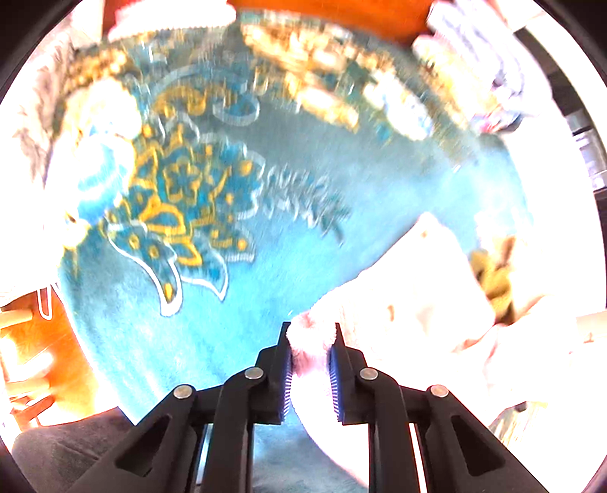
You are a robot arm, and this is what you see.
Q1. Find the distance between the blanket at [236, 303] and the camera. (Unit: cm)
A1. 17.3 centimeters

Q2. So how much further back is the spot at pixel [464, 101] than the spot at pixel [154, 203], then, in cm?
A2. 34.4 centimeters

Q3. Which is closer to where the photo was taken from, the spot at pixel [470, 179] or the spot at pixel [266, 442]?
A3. the spot at pixel [266, 442]

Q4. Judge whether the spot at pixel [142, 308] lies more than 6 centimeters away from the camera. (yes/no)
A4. yes

